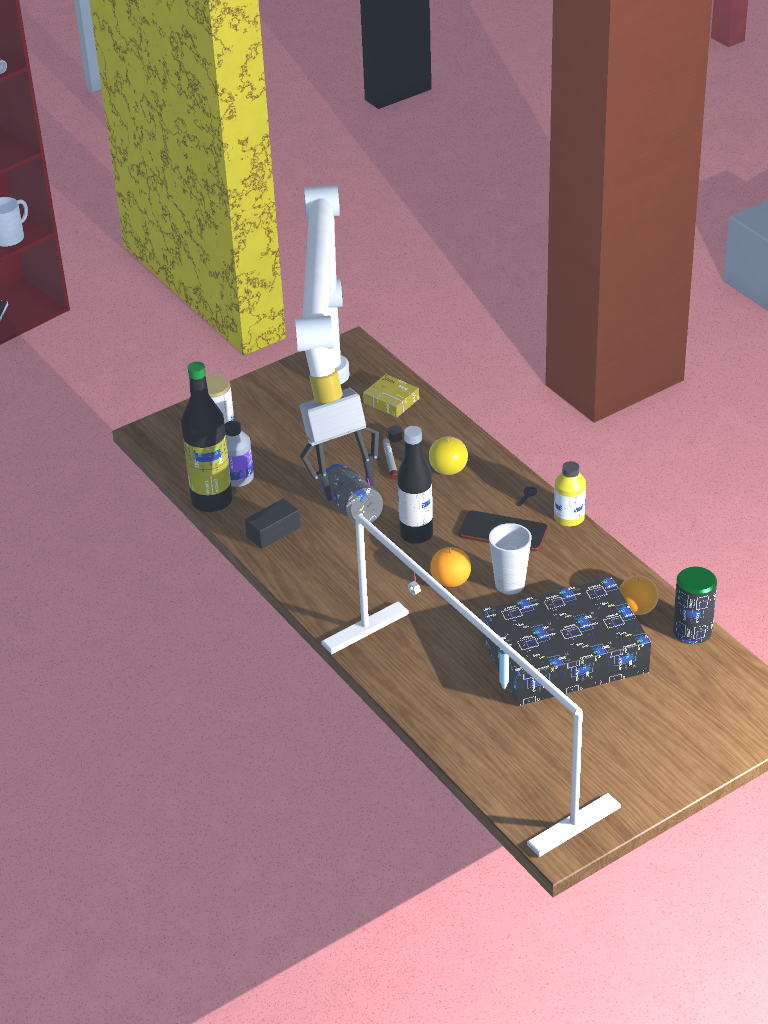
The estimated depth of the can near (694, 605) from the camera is 3.35 m.
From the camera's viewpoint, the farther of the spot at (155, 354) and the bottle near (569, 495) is the spot at (155, 354).
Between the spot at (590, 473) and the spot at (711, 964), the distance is 1.43 m.
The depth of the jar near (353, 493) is 3.45 m.
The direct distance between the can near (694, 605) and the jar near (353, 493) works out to 0.60 m.
